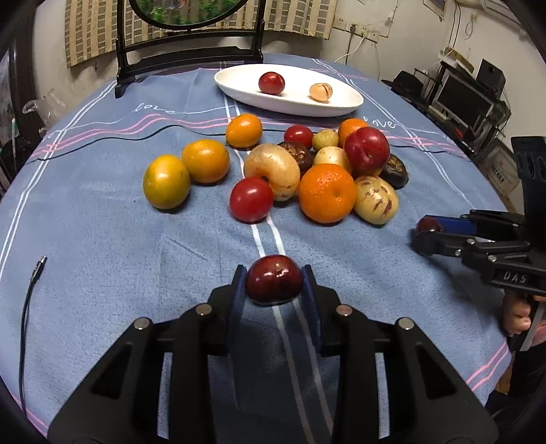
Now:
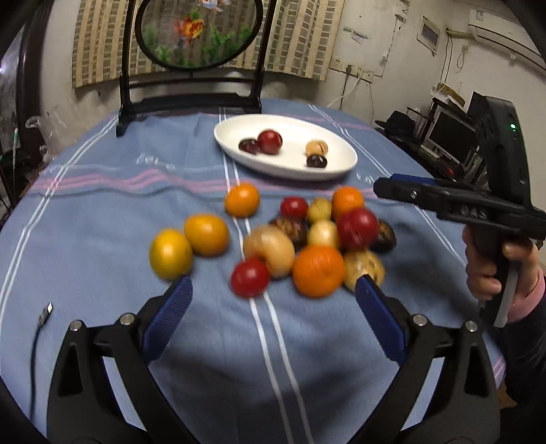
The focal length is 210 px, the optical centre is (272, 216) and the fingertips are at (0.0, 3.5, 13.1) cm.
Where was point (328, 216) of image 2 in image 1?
[335, 143]
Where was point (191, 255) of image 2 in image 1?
[188, 180]
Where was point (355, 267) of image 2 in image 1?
[367, 191]
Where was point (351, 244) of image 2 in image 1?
[361, 163]
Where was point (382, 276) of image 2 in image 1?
[396, 202]
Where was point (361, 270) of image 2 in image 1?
[374, 194]
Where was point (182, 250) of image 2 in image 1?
[177, 172]
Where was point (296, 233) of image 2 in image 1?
[301, 157]
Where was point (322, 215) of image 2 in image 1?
[329, 142]
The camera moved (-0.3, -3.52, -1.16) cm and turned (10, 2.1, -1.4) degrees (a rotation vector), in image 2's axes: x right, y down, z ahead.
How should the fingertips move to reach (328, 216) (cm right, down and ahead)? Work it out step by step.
Match in image 1: (335, 143)
Lens distortion: too large to triangulate
Estimated depth ≈ 21.3 cm
Right of the camera = (x - centre x) * depth / focal length = (328 - 272) * 21.3 / 210 = 5.7 cm
Down from the camera = (y - centre y) * depth / focal length = (216 - 216) * 21.3 / 210 = 0.0 cm
From the fingertips = (right, down, depth) - fingertips = (5.7, 0.0, 21.3) - (0.0, 3.5, 13.1) = (5.7, -3.5, 8.2) cm
Between the fingers? no
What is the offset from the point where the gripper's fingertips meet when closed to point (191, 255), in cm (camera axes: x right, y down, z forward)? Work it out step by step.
Match in image 1: (188, 180)
Lens distortion: too large to triangulate
Estimated depth ≈ 15.9 cm
Right of the camera ≈ -6.5 cm
Down from the camera ≈ 3.2 cm
From the fingertips = (right, down, depth) - fingertips = (-6.5, 3.2, 15.9) - (0.0, 3.5, 13.1) = (-6.5, -0.3, 2.8) cm
Between the fingers? no
